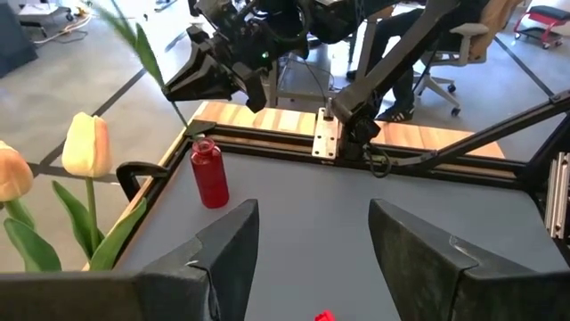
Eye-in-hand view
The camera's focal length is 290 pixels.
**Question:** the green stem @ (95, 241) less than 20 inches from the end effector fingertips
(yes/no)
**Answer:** Yes

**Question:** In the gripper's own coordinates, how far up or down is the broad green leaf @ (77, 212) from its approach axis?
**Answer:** 2.3 inches down

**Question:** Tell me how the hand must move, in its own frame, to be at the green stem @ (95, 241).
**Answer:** 6.6 inches left; 3.3 inches down; 4.0 inches forward

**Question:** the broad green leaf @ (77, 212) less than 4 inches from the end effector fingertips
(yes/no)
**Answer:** No

